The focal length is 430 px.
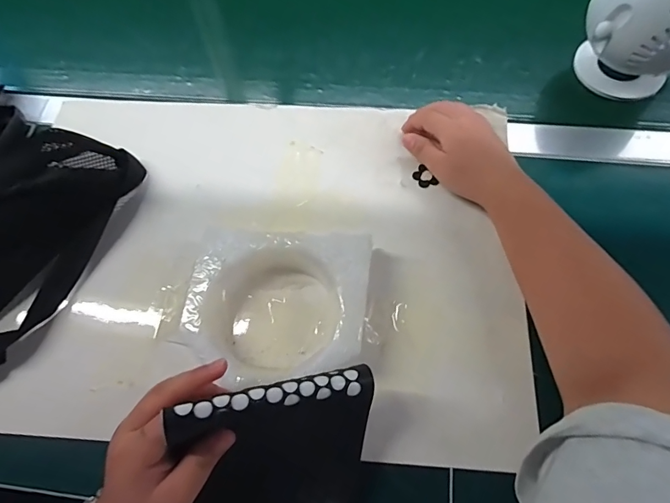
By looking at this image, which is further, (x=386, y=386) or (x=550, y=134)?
(x=550, y=134)

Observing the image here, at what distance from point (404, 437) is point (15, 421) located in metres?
0.32

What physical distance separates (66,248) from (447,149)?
37.0cm

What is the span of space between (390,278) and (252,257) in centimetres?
12.4

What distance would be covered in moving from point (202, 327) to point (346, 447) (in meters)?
0.15

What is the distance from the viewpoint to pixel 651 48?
15.32 inches

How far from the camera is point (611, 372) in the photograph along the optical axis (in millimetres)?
290

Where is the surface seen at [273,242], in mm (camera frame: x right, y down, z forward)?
(-52, -8, 365)

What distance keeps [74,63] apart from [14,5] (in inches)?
4.74

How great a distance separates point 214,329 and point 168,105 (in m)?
0.28

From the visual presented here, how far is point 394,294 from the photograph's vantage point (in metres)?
0.38

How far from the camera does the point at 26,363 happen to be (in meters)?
0.37

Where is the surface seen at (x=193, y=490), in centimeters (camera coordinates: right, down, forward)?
(-9.2, 15.5, 27.7)

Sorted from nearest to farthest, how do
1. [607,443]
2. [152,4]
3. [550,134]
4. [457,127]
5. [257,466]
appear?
[607,443]
[257,466]
[457,127]
[550,134]
[152,4]

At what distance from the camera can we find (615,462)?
0.23 m

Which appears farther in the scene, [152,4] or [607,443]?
[152,4]

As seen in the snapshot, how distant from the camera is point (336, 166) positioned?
438mm

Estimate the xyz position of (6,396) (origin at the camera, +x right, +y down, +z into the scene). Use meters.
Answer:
(-0.279, 0.123, 0.363)

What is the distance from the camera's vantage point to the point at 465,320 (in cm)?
36.0

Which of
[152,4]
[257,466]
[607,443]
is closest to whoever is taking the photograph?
[607,443]

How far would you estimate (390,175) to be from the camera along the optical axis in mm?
428

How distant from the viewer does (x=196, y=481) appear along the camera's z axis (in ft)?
0.91

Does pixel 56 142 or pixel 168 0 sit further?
pixel 168 0
